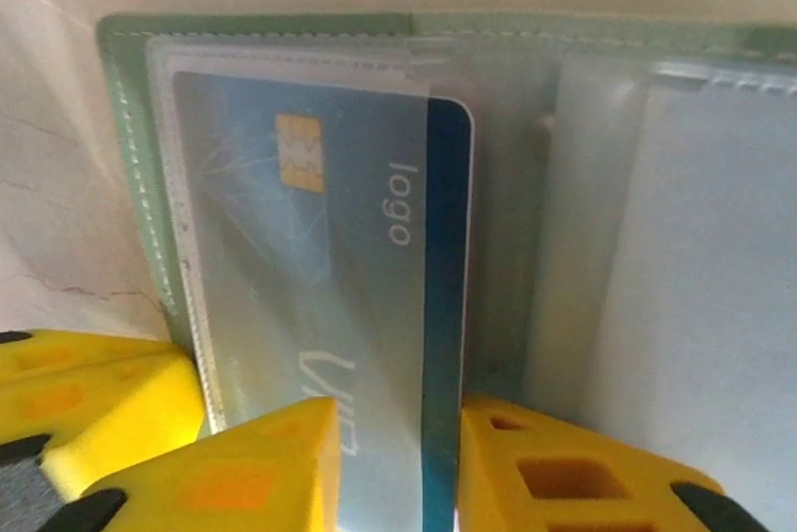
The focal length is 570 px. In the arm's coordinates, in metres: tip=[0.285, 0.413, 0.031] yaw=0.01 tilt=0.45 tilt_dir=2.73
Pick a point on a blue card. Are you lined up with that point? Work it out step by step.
Blue card: pixel (321, 196)
Where the gripper would land: (397, 420)
Error right in the picture ≈ -0.012 m
Error up in the picture ≈ 0.037 m
Picture right, in the arm's axes = (cos(yaw), sin(yaw)) = (cos(0.01), sin(0.01)) = (1.000, 0.010)
Picture up, in the arm's axes = (-sin(yaw), cos(yaw)) = (-0.010, 1.000)
Move = error right × picture right + error up × picture up = -0.012 × (1.000, 0.010) + 0.037 × (-0.010, 1.000) = (-0.012, 0.037) m
Goal = tip + move = (0.285, 0.413) + (-0.012, 0.037) = (0.273, 0.450) m
Length of the move = √((-0.012)² + 0.037²) = 0.039 m
Lined up (within 0.02 m)? 0.039 ≥ 0.02, so no
